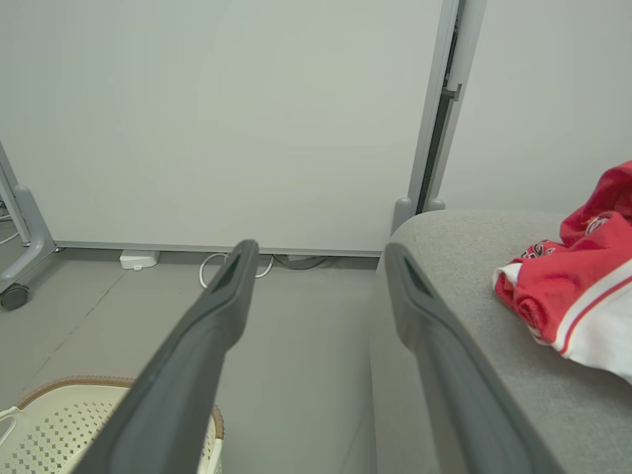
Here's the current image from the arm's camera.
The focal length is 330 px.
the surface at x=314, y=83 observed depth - 645 millimeters.
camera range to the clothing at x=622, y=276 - 222 millimeters.
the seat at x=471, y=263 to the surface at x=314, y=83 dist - 475 millimeters.
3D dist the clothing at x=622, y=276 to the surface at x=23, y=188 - 1121 millimeters.
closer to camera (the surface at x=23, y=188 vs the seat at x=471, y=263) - The seat at x=471, y=263.
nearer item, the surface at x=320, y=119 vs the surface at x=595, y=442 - The surface at x=595, y=442.
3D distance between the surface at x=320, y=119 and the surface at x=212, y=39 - 253 millimeters.
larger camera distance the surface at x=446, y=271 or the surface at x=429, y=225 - The surface at x=429, y=225.
